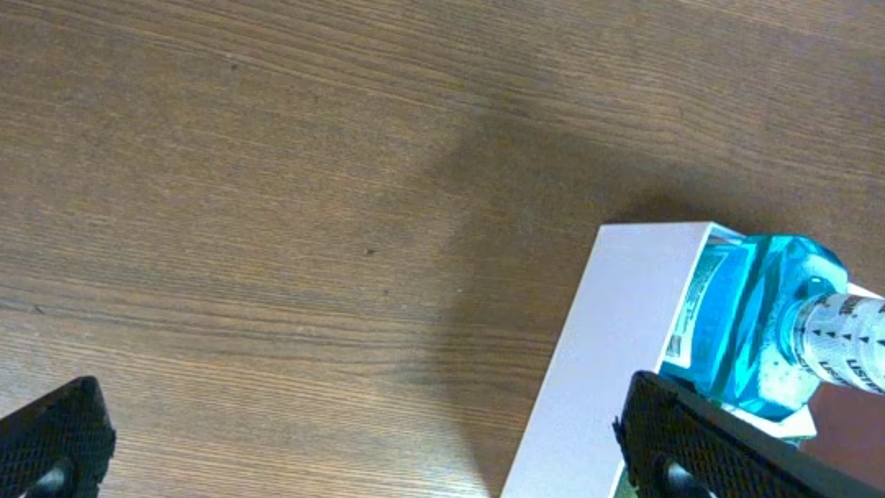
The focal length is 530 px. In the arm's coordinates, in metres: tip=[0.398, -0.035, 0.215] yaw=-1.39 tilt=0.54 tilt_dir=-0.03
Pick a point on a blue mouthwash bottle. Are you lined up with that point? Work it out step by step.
Blue mouthwash bottle: pixel (762, 321)
Where the gripper would land: (322, 296)
Offset right in the picture ≈ 0.173 m
Offset up in the picture ≈ 0.000 m
Picture right, in the arm's axes = (cos(yaw), sin(yaw)) = (cos(-1.39), sin(-1.39)) = (0.180, -0.984)
Picture up, in the arm's axes = (-sin(yaw), cos(yaw)) = (0.984, 0.180)
Move = offset right × picture right + offset up × picture up = 0.173 × (0.180, -0.984) + 0.000 × (0.984, 0.180) = (0.031, -0.170) m
Goal = tip + move = (0.398, -0.035) + (0.031, -0.170) = (0.429, -0.205) m
Length of the move = √(0.031² + (-0.170)²) = 0.173 m
Lined up (within 0.02 m)? 0.173 ≥ 0.02, so no
